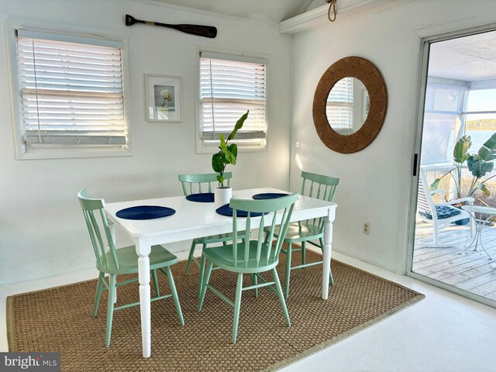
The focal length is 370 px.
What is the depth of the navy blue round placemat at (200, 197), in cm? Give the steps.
Edge pixels: (185, 197), (214, 197)
True size ≈ 22.0 cm
Size in pixels = 214 - 185 = 29 px
Distance from the camera = focal length · true size / size in pixels = 370 · 22.0 / 29 = 280.7 cm
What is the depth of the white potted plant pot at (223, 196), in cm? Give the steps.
Edge pixels: (220, 186), (220, 206)
True size ≈ 14.1 cm
Size in pixels = 206 - 186 = 20 px
Distance from the camera = focal length · true size / size in pixels = 370 · 14.1 / 20 = 260.9 cm
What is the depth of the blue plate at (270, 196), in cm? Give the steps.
Edge pixels: (252, 197), (288, 194)
True size ≈ 28.9 cm
Size in pixels = √((288 - 252)² + (197 - 194)²) = 36 px
Distance from the camera = focal length · true size / size in pixels = 370 · 28.9 / 36 = 297.0 cm
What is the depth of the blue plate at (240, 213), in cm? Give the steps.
Edge pixels: (218, 208), (261, 216)
True size ≈ 27.9 cm
Size in pixels = √((261 - 218)² + (216 - 208)²) = 44 px
Distance from the camera = focal length · true size / size in pixels = 370 · 27.9 / 44 = 234.6 cm
